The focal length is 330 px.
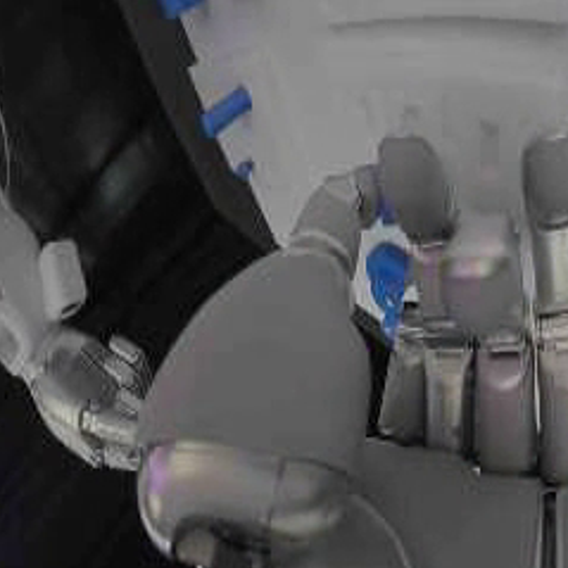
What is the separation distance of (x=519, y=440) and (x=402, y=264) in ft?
0.45

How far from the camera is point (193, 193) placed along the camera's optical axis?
1.41m

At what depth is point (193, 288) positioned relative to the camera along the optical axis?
4.274ft

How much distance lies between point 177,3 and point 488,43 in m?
0.22

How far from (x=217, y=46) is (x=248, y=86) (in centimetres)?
6.0

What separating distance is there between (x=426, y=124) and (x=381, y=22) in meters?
0.04

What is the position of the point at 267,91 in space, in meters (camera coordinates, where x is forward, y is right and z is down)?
(0.203, -0.015, -0.101)

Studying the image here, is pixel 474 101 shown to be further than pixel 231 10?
No

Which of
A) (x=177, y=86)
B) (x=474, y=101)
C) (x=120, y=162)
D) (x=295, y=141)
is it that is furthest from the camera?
(x=120, y=162)

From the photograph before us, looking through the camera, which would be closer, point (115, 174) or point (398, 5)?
point (398, 5)

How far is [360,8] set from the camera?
0.11 metres

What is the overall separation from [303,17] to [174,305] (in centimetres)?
124.1

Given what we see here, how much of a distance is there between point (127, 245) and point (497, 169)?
1512 millimetres

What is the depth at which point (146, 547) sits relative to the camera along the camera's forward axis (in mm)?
783

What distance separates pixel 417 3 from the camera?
0.09 m

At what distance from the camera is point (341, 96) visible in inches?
6.24

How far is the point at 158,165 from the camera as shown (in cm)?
126.7

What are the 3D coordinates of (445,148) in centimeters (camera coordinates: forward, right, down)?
(11.6, 6.4, -4.5)

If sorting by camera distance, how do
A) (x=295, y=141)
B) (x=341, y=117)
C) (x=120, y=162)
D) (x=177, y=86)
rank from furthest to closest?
1. (x=120, y=162)
2. (x=177, y=86)
3. (x=295, y=141)
4. (x=341, y=117)

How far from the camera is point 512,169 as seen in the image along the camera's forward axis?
95mm

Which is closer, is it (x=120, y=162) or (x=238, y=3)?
(x=238, y=3)

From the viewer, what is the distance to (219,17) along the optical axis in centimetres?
21.8

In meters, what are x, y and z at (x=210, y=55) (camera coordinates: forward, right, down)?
(0.267, -0.074, -0.160)
